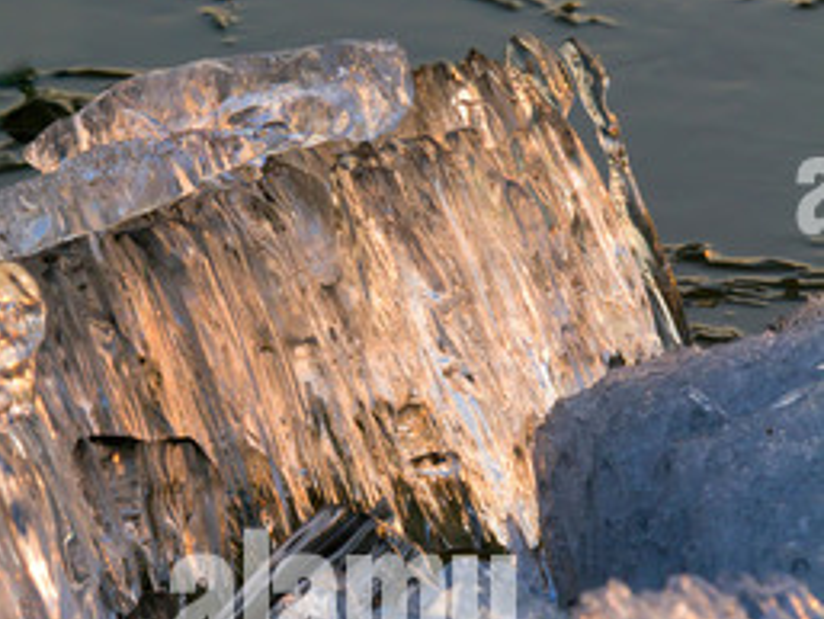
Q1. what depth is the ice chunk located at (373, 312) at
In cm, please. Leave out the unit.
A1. 190.5

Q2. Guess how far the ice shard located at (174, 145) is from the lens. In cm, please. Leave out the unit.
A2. 194.1

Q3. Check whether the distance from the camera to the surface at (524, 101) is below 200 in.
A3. yes

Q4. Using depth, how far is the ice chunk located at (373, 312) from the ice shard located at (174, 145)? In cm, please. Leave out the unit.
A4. 17.5

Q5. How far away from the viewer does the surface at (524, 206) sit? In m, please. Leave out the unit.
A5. 2.007

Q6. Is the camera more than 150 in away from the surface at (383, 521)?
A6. no

